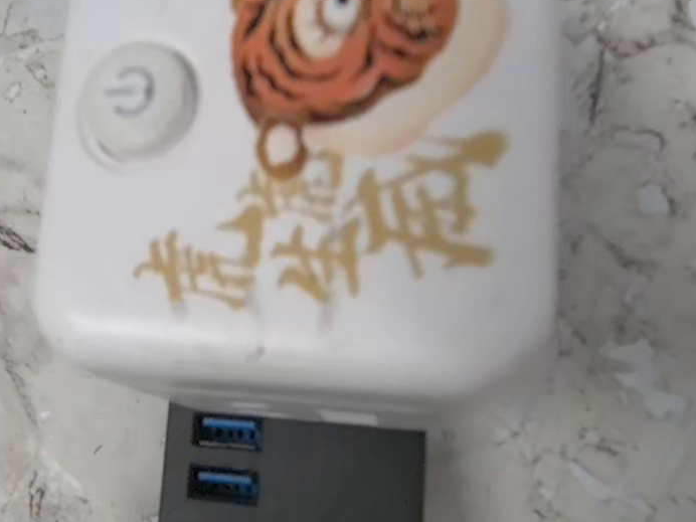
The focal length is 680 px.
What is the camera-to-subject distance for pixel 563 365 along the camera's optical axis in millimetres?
160

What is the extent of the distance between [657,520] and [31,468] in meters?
0.14

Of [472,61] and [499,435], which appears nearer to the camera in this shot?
[472,61]

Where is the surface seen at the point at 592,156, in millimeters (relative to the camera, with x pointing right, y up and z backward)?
(52, 20, -173)

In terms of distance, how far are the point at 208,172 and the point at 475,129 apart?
0.088 ft

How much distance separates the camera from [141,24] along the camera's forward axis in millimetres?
78

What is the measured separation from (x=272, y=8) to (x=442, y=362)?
1.59 inches

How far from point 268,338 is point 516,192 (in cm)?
2.7

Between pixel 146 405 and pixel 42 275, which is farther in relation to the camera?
pixel 146 405

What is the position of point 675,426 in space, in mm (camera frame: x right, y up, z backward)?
(65, -33, -157)

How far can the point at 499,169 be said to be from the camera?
0.235 feet

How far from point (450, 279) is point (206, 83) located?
0.03m

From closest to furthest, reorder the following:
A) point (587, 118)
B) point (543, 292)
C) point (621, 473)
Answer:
point (543, 292), point (621, 473), point (587, 118)

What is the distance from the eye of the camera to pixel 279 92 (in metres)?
0.07

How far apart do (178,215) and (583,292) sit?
11.5cm

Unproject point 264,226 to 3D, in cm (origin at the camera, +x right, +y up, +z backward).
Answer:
(-0.9, 0.3, -7.1)

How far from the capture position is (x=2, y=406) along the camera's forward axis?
0.16m

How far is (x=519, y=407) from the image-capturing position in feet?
0.52

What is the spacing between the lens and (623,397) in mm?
158

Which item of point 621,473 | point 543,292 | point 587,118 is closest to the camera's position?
point 543,292

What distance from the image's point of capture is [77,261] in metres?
0.07

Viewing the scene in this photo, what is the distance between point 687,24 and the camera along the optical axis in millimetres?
181
